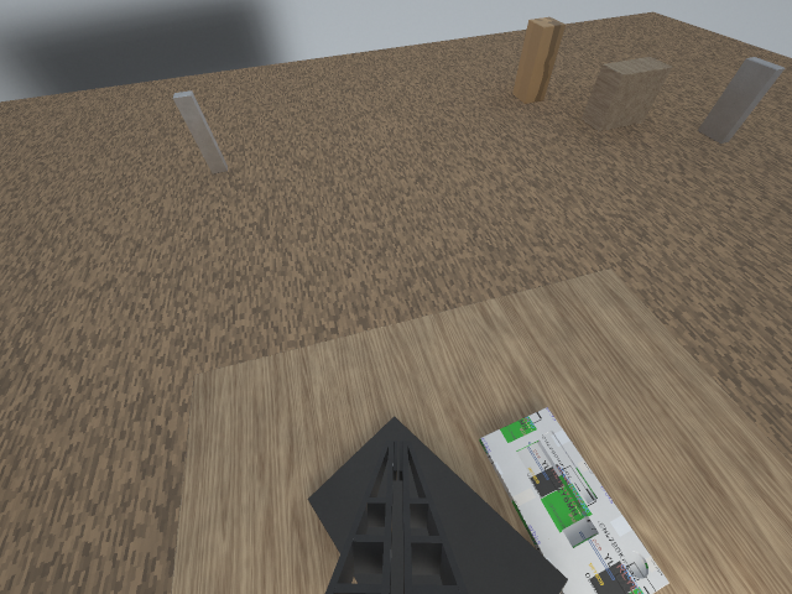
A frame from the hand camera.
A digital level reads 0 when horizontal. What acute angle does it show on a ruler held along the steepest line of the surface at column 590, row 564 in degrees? 0°
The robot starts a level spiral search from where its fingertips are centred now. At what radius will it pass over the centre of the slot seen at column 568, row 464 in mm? 214 millimeters
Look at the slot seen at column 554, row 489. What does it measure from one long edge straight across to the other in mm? 36 millimeters
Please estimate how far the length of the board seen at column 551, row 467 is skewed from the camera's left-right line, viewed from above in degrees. 68°
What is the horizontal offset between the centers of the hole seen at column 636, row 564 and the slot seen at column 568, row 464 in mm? 107 millimeters
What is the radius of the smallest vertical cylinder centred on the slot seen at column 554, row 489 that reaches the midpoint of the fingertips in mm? 183 millimeters
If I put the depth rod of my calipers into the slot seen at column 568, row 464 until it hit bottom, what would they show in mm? 4 millimeters
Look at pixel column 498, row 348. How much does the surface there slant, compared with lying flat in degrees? 0°
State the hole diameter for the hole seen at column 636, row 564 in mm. 24 millimeters
